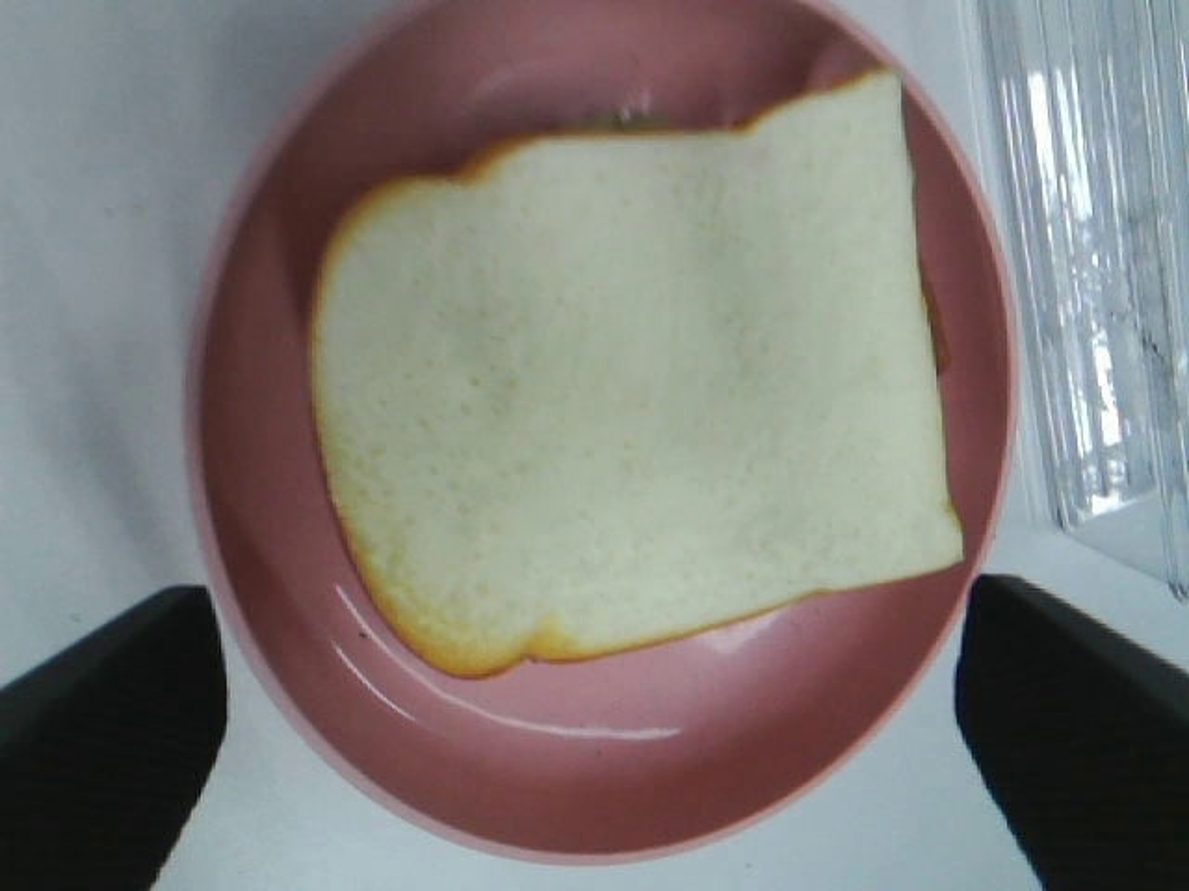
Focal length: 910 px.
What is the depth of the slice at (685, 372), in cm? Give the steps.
Actual span ≈ 13.3 cm
Endpoints: (321, 444), (927, 326)
Apparent span = √((927 − 321)² + (444 − 326)²) = 617 px
Depth = focal length × actual span ÷ apparent span = 910 × 13.3 ÷ 617 = 19.6 cm
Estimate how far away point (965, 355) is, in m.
0.250
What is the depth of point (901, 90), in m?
0.222
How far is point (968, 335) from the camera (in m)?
0.248
